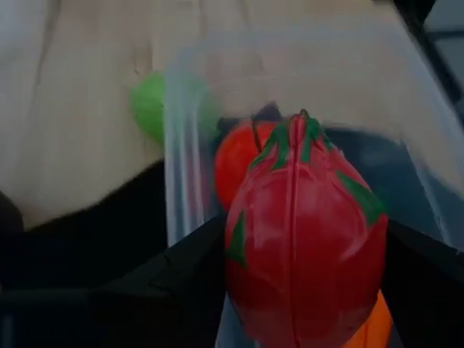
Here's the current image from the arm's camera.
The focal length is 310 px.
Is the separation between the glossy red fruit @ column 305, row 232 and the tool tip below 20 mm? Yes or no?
no
